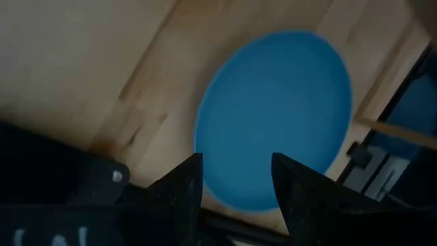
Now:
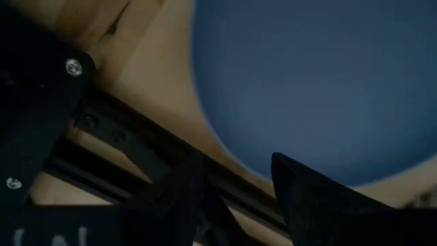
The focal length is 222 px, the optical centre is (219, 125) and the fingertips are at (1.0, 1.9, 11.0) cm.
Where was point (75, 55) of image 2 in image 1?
[117, 168]
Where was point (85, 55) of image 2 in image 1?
[122, 165]
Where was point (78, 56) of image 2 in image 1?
[119, 168]
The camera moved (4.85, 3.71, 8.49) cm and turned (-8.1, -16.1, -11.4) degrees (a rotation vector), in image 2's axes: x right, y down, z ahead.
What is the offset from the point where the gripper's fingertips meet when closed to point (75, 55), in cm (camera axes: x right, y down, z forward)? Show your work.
Match in image 1: (117, 168)
Lens distortion: small
Corrected for the turn = (117, 168) rotated by (8.1, 16.1, 11.4) degrees = (183, 121)
Shift in x = 183 − 75 = 108 px
Pixels from centre = 183 − 219 = -36 px
Depth = (focal length × move right − pixels from centre × move ahead) ÷ shift = (222 × 4.85 − (-36) × 8.49) ÷ 108 = (1076.7 − (-305.64)) ÷ 108 = 1382.34 ÷ 108 = 12.8 cm
Right of the camera = (x − centre x) × depth ÷ focal length = (75 − 219) × 12.8 ÷ 222 = -8.3 cm
Down from the camera = (y − centre y) × depth ÷ focal length = (55 − 125) × 12.8 ÷ 222 = -4.0 cm
Offset = (right, down, depth) − fingertips = (-8.3, -4.0, 12.8) − (1.0, 1.9, 11.0) = (-9.3, -5.9, 1.8) cm
Would the fingertips close on that exact spot? no
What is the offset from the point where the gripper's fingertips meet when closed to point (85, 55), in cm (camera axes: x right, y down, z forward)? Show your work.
Match in image 1: (122, 165)
Lens distortion: small
Corrected for the turn = (122, 165) rotated by (8.1, 16.1, 11.4) degrees = (188, 119)
Shift in x = 188 − 85 = 103 px
Pixels from centre = 188 − 219 = -31 px
Depth = (focal length × move right − pixels from centre × move ahead) ÷ shift = (222 × 4.85 − (-31) × 8.49) ÷ 103 = (1076.7 − (-263.19)) ÷ 103 = 1339.89 ÷ 103 = 13.0 cm
Right of the camera ≈ -8.0 cm
Down from the camera ≈ -4.2 cm
Offset = (right, down, depth) − fingertips = (-8.0, -4.2, 13.0) − (1.0, 1.9, 11.0) = (-9.0, -6.1, 2.0) cm
Would the fingertips close on that exact spot? no
